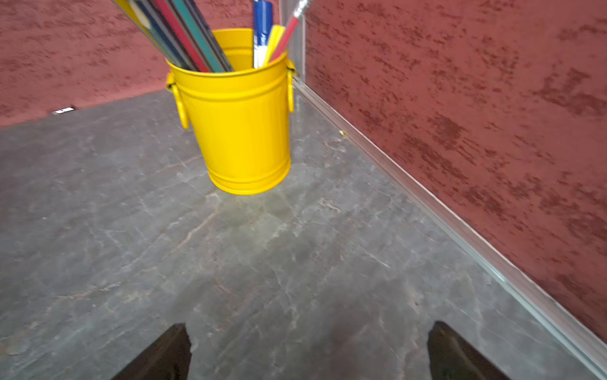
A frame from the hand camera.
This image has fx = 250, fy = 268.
**how much farther is the surface at <48, 136> compared to the surface at <153, 260>
Give it in m. Round it.**
Approximately 0.11 m

**Find the depth of the surface at <115, 15>. Give it in m. Round it.**
Approximately 0.35 m

**the surface at <343, 326> further than 0.09 m from cam**
Yep

**Let me know the depth of the surface at <584, 126>. Give it in m. Round it.**
Approximately 0.18 m

**0.1 m: is the surface at <207, 287> farther than that from the camera?**
Yep

**What's the distance from my viewpoint to the surface at <252, 302> (m)? Round it.**
Approximately 0.18 m

